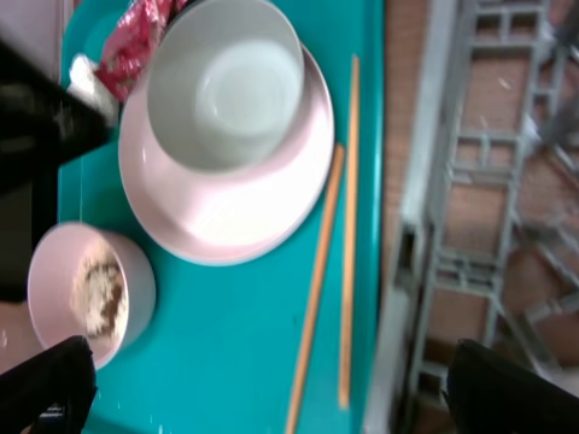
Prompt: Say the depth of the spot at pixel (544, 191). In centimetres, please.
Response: 23.0 centimetres.

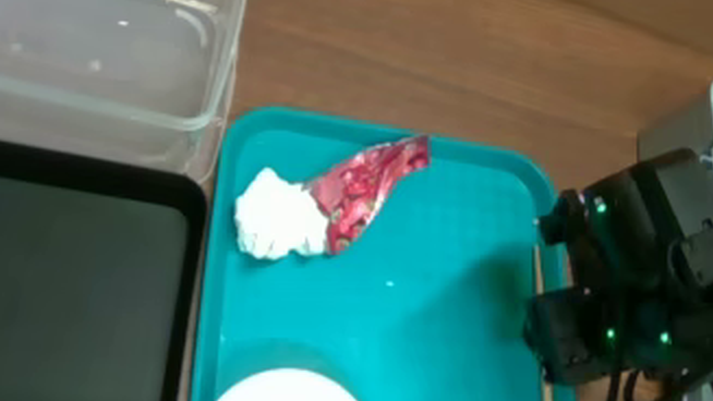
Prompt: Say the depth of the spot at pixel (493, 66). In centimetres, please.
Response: 70.6 centimetres.

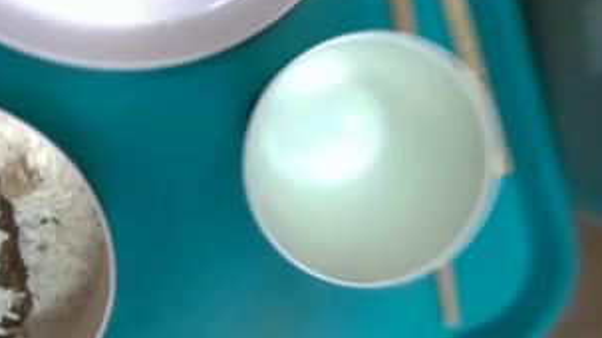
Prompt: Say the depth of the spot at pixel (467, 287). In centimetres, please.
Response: 29.8 centimetres.

